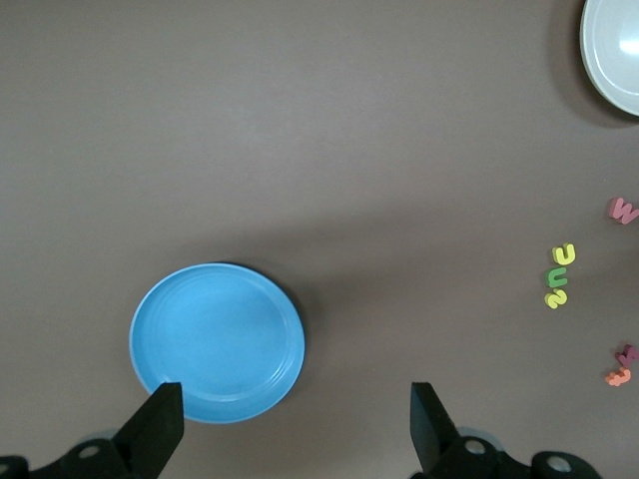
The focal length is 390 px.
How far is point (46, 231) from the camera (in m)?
0.430
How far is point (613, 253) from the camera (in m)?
0.483
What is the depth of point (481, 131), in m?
0.442
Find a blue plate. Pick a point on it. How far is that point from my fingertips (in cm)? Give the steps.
Where the fingertips would meet: pixel (298, 390), depth ~ 16.4 cm
Blue plate: pixel (216, 329), depth ~ 46.0 cm
Ahead = object depth - fingertip depth = 46.0 - 16.4 = 29.6 cm
Right of the fingertips ~ -11.6 cm
Down from the fingertips ~ 4.0 cm
Distance = sqrt(ahead**2 + right**2 + down**2) = sqrt(29.6**2 + (-11.6)**2 + 4.0**2) = 32.0 cm
